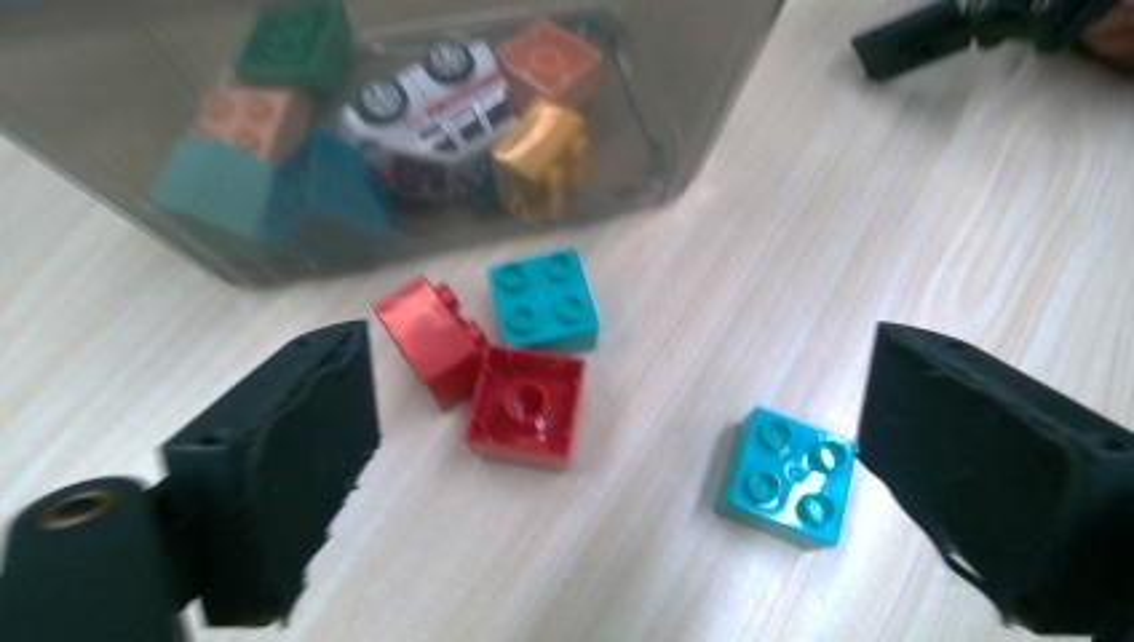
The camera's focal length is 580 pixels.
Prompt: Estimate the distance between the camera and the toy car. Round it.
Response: approximately 6 inches

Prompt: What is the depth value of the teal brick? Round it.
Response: approximately 8 inches

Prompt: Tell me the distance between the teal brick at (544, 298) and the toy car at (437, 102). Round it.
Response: approximately 3 inches

